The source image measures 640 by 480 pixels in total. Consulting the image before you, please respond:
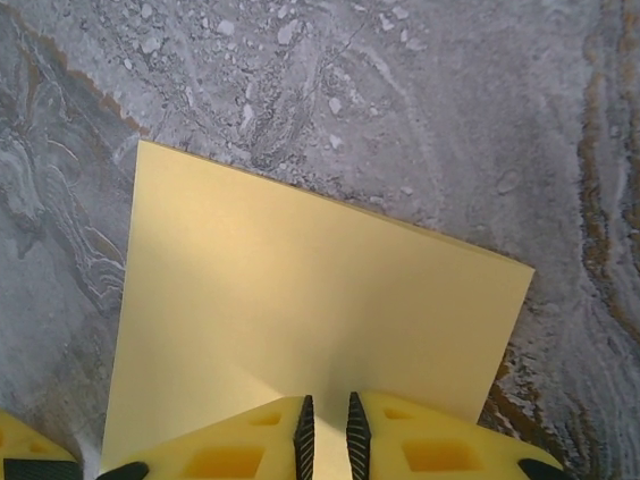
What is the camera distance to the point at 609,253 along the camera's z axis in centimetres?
6.8

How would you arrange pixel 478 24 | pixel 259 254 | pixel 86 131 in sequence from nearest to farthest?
pixel 478 24 < pixel 259 254 < pixel 86 131

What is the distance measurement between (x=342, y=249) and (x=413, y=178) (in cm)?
2.0

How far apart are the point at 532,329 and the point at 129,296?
102mm

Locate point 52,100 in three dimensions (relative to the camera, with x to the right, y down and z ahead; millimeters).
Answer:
(-76, -40, 127)

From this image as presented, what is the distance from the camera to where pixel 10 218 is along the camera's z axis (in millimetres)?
145

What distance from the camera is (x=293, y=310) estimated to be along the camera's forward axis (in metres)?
0.10

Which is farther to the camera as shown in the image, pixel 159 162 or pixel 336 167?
pixel 159 162

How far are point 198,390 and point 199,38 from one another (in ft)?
0.28

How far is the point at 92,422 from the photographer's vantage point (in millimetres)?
140

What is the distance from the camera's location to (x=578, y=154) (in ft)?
0.23

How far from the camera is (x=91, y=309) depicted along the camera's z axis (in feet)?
0.43

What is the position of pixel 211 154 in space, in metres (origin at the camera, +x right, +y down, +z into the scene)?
(-0.025, -0.020, 0.103)

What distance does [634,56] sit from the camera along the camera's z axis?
64mm

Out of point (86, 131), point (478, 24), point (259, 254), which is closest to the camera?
point (478, 24)

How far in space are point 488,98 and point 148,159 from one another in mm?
81

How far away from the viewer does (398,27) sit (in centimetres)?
7.9

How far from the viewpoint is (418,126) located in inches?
3.15

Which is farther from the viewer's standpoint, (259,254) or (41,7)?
(41,7)

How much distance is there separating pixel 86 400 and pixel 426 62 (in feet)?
0.45

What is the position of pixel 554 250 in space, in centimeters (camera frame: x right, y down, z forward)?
(3.9, 0.2, 7.2)

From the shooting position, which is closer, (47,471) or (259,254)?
(259,254)

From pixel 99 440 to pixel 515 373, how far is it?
129 mm
